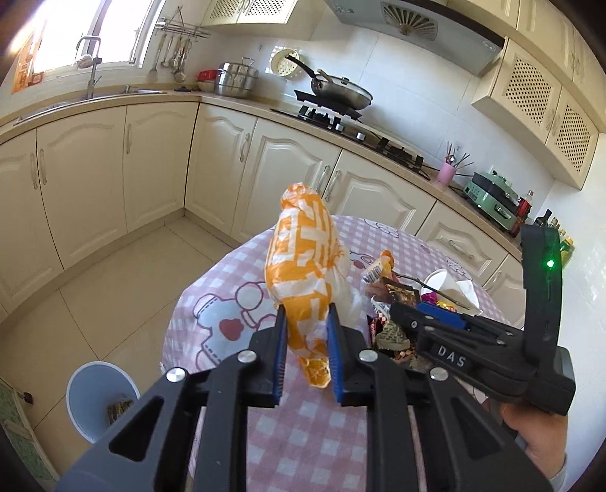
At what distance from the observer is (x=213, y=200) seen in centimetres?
120.9

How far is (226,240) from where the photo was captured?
4.311 ft

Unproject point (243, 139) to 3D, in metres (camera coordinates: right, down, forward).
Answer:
(-0.290, -0.532, 0.969)

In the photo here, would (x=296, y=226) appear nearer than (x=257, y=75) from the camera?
Yes

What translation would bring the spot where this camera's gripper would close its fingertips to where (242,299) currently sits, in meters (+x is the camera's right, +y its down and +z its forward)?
(-0.057, 0.007, 0.075)

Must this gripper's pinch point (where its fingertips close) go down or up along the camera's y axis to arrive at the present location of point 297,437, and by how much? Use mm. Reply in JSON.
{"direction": "down", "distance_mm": 93}

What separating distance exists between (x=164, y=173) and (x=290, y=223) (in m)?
1.239

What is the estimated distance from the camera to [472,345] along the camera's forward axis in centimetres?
10.5

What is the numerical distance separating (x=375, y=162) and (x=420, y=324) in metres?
0.761

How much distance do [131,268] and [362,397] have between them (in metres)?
1.254

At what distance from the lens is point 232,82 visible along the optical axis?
113.1 centimetres

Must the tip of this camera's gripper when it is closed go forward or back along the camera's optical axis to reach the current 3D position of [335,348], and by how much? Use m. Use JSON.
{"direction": "back", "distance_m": 0.046}

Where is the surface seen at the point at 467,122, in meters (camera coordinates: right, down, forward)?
(0.938, -0.762, 0.946)

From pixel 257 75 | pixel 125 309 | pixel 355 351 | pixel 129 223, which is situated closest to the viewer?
pixel 355 351

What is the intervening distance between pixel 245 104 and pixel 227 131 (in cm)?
17.0

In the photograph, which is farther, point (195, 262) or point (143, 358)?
point (195, 262)

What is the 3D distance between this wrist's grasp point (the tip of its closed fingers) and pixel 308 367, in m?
0.053

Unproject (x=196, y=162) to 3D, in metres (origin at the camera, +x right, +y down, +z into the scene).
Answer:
(-0.613, -0.511, 1.144)

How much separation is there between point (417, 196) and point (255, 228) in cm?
78.1

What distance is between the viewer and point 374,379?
0.215 ft

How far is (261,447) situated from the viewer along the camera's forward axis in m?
0.111

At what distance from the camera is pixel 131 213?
3.131 ft

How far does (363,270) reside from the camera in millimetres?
308

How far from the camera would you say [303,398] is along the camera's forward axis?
0.496 feet

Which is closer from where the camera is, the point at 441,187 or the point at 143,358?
the point at 143,358

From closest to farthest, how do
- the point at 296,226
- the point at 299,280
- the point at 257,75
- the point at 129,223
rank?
the point at 299,280 < the point at 296,226 < the point at 129,223 < the point at 257,75

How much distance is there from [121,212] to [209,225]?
21.87 inches
